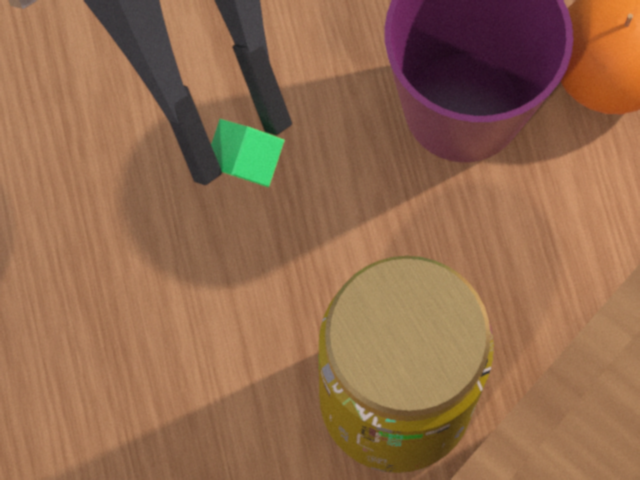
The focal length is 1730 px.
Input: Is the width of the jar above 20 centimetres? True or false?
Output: False
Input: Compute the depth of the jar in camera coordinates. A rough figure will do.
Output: 71 centimetres
